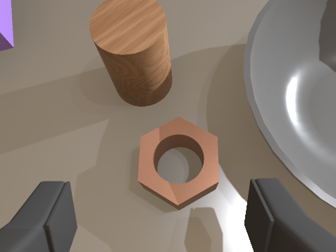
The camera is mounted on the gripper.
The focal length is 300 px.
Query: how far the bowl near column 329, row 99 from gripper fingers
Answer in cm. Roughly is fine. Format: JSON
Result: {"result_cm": 12}
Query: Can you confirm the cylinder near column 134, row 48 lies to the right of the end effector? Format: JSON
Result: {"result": false}
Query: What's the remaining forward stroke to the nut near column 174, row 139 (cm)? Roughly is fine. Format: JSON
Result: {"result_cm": 5}
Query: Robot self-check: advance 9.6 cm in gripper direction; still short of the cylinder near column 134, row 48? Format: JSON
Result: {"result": false}
